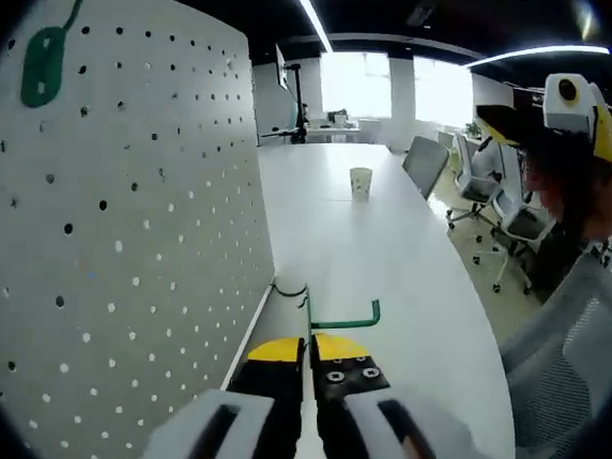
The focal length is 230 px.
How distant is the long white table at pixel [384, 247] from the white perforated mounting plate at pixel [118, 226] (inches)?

About 17.1 inches.

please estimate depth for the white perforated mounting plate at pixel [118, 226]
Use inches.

About 3.8 inches.

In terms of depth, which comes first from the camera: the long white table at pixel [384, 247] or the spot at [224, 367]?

Closer: the spot at [224, 367]

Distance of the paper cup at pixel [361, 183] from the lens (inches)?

Somewhere near 25.5 inches.

